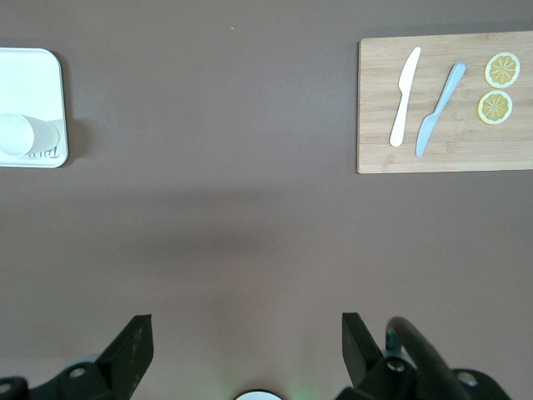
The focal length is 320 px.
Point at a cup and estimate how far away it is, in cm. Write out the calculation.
Location: (25, 135)
Endpoints: (29, 117), (29, 153)
Size in pixels = 153 - 117 = 36 px
Physical size ~ 6.4 cm
Depth = focal length * physical size / size in pixels = 320 * 6.4 / 36 = 56.9 cm
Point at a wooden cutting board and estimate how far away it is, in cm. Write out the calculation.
Location: (463, 143)
Endpoints: (443, 35), (446, 171)
Size in pixels = sqrt((446 - 443)**2 + (171 - 35)**2) = 136 px
Physical size ~ 24.0 cm
Depth = focal length * physical size / size in pixels = 320 * 24.0 / 136 = 56.5 cm
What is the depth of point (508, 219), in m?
0.622
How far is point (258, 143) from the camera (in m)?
0.617
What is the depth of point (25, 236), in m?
0.668
